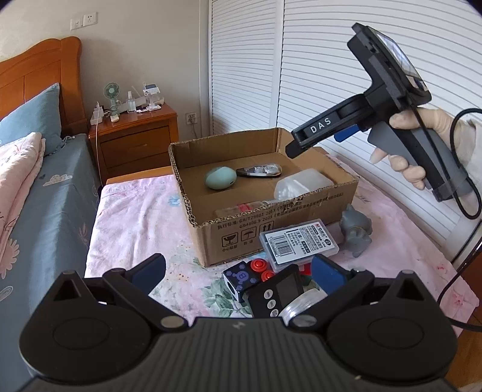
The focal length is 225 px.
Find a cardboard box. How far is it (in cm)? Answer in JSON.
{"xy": [269, 226], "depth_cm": 27.6}
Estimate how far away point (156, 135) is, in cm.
107.7
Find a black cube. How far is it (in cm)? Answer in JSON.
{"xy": [241, 278], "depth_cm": 23.6}
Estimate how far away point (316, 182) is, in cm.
33.6
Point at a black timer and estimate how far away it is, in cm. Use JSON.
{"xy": [278, 296], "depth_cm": 21.9}
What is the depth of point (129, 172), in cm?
111.4
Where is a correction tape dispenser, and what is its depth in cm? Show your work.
Pixel: (259, 171)
Edges: (236, 170), (281, 170)
Apparent size = 281 - 236 = 45 px
Real size ~ 8.7 cm
Distance = focal length * real size / apparent size = 225 * 8.7 / 45 = 43.5 cm
